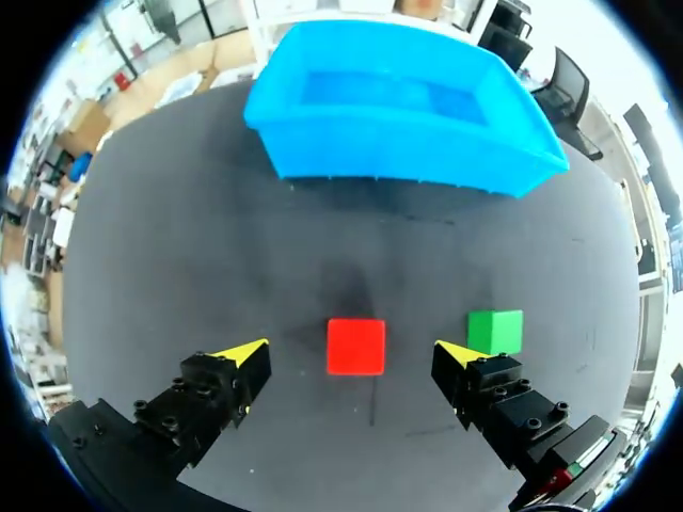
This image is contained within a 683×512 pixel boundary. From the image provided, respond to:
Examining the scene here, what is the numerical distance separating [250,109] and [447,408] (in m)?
0.231

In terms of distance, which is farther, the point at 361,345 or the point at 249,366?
the point at 361,345

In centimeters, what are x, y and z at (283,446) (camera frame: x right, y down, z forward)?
(-5.0, 13.6, 11.7)

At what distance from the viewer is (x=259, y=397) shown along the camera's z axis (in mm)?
125

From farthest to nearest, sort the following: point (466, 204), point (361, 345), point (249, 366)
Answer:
1. point (466, 204)
2. point (361, 345)
3. point (249, 366)

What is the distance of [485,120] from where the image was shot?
0.186 meters

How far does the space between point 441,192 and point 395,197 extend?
0.040 meters

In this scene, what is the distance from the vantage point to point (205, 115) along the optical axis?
170 mm

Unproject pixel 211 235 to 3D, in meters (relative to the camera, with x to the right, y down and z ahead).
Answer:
(-0.104, -0.019, 0.144)

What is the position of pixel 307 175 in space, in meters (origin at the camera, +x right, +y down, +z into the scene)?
(-0.032, -0.063, 0.156)

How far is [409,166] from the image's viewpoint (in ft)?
0.472

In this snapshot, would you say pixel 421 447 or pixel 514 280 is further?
pixel 514 280

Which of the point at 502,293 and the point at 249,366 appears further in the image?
the point at 502,293

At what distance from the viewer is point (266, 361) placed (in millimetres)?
101

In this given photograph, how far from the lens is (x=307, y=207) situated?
15.3 cm

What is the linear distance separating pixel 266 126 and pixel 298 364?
0.143 meters

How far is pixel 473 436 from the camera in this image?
0.125 m

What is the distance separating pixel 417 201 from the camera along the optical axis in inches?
6.31

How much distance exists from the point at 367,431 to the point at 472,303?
4.73 inches

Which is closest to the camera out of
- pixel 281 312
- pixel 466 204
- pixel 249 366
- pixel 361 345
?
pixel 249 366

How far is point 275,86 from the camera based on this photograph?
11.2 cm

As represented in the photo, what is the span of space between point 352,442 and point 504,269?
178 mm

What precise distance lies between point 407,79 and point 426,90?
1.01 inches
